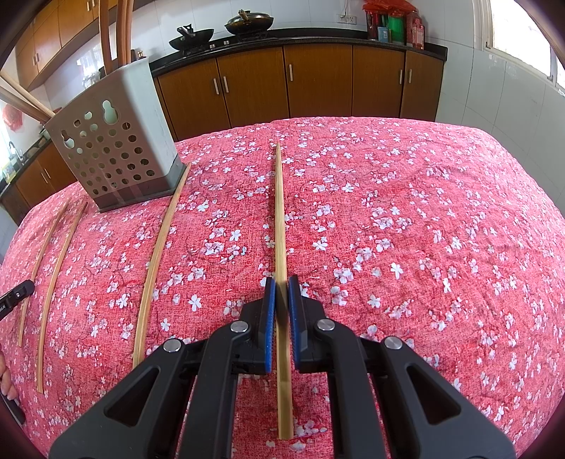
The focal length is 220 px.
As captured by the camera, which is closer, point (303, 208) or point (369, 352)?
point (369, 352)

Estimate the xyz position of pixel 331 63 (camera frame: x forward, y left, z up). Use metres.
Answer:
(1.004, -0.298, 0.996)

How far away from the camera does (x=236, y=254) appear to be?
6.02 inches

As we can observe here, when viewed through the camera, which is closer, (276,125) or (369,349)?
(369,349)

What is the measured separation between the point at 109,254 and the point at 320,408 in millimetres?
215

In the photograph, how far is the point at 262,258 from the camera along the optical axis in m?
0.148

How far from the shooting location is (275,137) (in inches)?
10.53

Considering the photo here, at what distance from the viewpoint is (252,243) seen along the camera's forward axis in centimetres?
15.8

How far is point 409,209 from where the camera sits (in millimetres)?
166

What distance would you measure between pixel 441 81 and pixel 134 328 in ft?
6.474

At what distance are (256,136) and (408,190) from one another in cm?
20.0

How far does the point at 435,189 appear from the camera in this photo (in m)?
0.181

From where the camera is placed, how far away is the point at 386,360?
57 mm

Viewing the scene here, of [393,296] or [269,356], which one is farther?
[393,296]

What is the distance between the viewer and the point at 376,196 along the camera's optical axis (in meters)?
0.180

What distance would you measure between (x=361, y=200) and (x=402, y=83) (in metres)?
1.535

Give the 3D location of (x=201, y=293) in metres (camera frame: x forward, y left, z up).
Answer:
(0.134, 0.054, -0.043)

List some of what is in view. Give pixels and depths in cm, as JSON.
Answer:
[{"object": "tablecloth", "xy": [406, 229], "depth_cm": 15.0}]
